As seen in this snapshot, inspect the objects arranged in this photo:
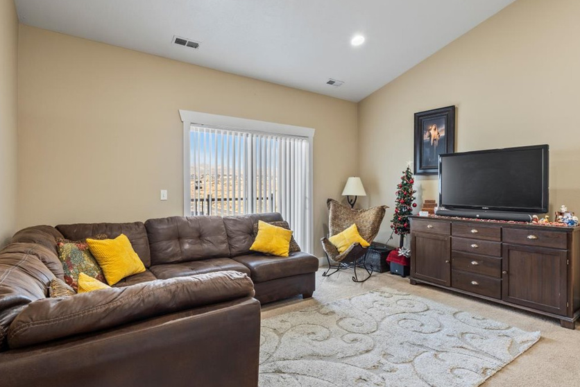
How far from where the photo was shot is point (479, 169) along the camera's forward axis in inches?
139

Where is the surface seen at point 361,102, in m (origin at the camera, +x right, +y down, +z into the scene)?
(1.27, -1.61, 5.58)

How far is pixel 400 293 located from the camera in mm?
3660

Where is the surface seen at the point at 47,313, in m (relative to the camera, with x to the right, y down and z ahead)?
(-0.76, 0.38, 1.03)

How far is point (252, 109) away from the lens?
4.46 m

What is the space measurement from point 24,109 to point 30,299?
2.82 meters

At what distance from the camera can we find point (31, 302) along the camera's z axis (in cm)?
111

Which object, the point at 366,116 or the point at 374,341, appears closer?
the point at 374,341

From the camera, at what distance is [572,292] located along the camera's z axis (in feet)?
9.11

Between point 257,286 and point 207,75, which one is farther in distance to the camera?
point 207,75

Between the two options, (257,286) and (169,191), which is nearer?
(257,286)

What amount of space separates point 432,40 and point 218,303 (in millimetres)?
4267

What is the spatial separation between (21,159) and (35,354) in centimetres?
291

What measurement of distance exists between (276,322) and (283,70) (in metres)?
3.19

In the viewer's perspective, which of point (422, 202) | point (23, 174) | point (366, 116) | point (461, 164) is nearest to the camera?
point (23, 174)

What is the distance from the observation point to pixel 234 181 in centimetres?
431

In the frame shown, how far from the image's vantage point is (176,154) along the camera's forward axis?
12.8 feet

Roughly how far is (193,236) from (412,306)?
2457 millimetres

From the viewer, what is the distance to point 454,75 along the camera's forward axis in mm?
4178

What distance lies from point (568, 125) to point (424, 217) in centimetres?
172

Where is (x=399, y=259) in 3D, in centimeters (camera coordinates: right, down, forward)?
(154, 91, 440)

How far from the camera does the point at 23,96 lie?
3.11m

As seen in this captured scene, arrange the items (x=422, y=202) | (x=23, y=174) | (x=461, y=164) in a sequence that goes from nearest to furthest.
(x=23, y=174), (x=461, y=164), (x=422, y=202)
